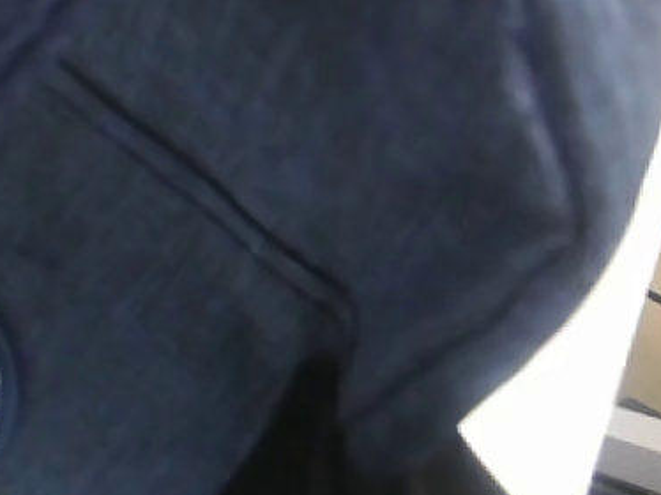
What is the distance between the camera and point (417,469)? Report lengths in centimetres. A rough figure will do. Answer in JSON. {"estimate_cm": 9}
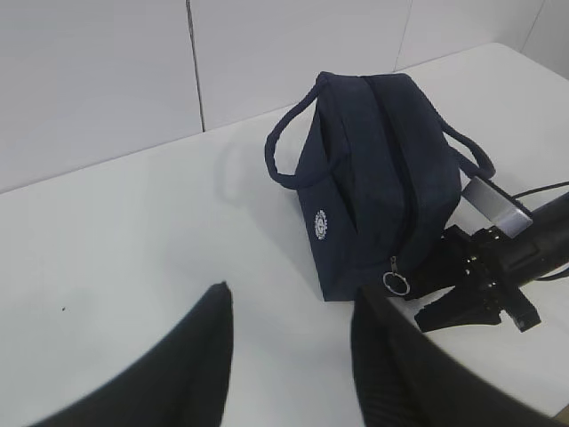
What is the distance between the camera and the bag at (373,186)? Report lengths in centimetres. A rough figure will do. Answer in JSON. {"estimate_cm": 39}
